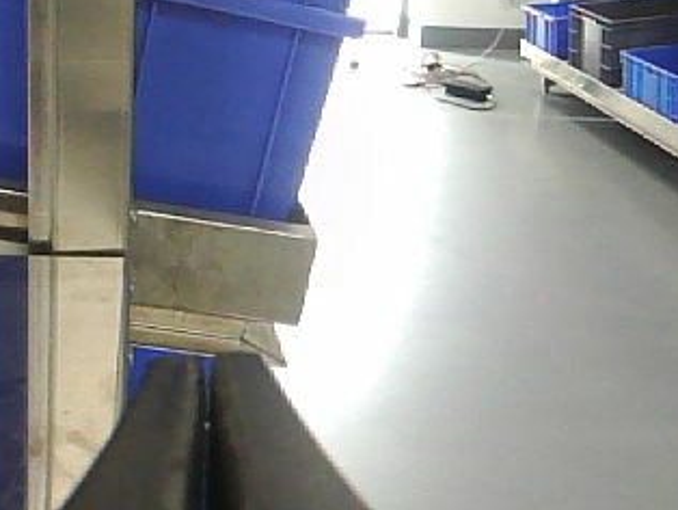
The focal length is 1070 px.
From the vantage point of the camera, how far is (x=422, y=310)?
109.58 inches

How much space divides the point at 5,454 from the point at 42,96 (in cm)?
25.3

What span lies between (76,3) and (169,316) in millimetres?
249

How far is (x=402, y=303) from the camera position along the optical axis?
280.1cm

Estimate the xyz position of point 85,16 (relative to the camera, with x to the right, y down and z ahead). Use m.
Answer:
(-0.148, -0.140, 0.608)

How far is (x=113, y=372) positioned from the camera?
0.524 m

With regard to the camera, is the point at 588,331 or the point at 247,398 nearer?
the point at 247,398

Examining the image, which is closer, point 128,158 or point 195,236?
point 128,158

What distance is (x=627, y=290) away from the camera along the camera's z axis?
2.998 meters

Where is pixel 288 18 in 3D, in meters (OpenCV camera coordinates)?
(-0.034, -0.161, 0.720)

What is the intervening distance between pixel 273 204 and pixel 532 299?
2.181 m

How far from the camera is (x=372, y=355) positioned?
253.4cm

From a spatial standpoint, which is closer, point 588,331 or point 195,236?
point 195,236

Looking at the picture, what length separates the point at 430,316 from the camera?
2.748 m

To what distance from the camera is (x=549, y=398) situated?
2.429 metres

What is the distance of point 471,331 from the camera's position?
2.691 meters

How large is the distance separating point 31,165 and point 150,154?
0.123 meters

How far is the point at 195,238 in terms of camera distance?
2.405 ft

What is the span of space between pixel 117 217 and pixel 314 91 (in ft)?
0.595

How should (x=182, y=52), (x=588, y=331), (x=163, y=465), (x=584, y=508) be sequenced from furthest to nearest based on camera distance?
(x=588, y=331), (x=584, y=508), (x=182, y=52), (x=163, y=465)

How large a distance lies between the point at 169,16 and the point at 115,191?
138 mm

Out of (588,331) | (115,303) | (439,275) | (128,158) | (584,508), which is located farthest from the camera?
(439,275)

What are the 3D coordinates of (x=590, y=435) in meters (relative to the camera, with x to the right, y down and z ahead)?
(0.503, 0.362, 2.305)
